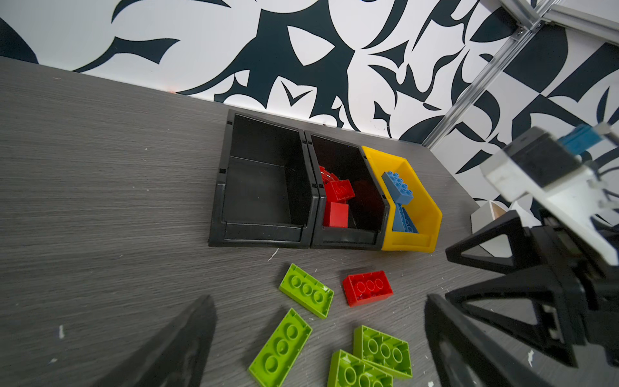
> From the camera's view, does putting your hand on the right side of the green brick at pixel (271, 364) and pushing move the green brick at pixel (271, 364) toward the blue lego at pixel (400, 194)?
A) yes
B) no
B
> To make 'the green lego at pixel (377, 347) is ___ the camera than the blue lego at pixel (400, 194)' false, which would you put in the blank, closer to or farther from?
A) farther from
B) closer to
A
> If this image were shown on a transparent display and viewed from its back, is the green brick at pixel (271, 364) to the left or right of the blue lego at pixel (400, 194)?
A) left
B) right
B
